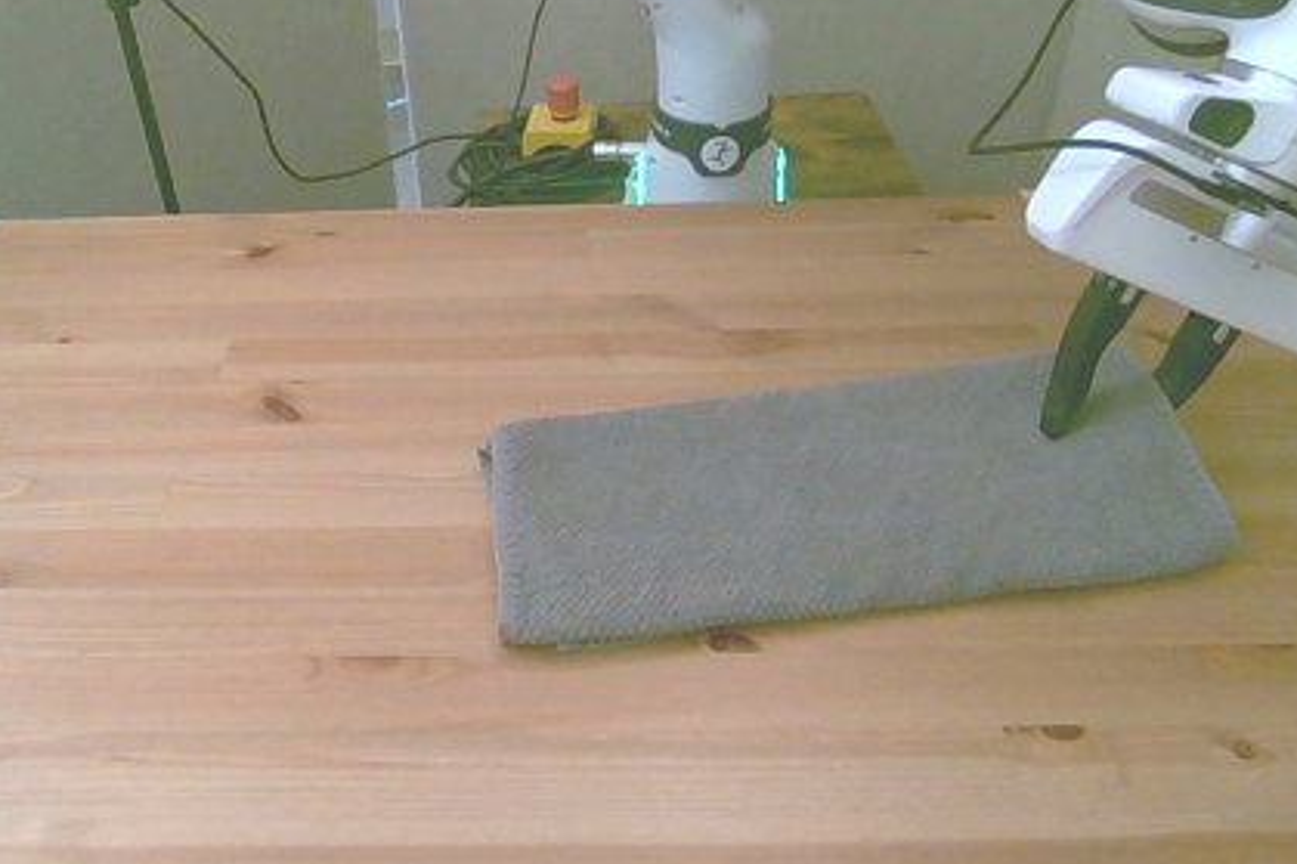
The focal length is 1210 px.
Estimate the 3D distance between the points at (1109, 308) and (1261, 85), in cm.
13.4
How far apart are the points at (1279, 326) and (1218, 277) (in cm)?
5.4
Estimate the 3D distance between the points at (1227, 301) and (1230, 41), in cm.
13.9
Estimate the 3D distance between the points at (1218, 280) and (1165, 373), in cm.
6.7
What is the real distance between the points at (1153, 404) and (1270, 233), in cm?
11.3
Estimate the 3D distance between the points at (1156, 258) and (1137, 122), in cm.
7.4
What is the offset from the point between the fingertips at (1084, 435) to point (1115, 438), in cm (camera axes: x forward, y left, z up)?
1.0, -2.3, -0.3
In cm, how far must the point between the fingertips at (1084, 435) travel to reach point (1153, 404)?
4.1
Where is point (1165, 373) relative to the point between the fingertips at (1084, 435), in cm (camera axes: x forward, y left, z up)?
-0.8, -4.2, 3.6
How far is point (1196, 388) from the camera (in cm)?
68.4
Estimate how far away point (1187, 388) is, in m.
0.684
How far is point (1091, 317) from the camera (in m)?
0.664
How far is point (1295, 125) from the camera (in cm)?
59.9
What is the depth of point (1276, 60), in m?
0.608
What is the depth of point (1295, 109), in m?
0.598
